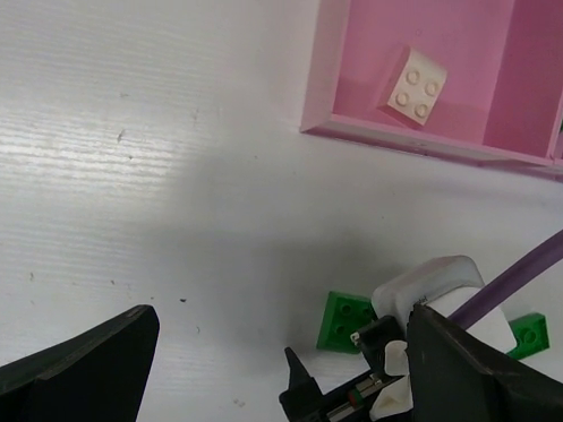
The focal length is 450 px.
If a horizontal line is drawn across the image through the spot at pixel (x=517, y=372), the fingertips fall above it.
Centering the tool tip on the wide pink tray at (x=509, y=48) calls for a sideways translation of 16.8 centimetres to the right.
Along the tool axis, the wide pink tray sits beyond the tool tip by 25.3 centimetres.
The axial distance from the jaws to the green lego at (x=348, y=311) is 10.5 centimetres.
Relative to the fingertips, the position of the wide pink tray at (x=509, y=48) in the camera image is higher.
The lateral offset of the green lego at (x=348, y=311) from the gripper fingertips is 5.1 centimetres to the right.
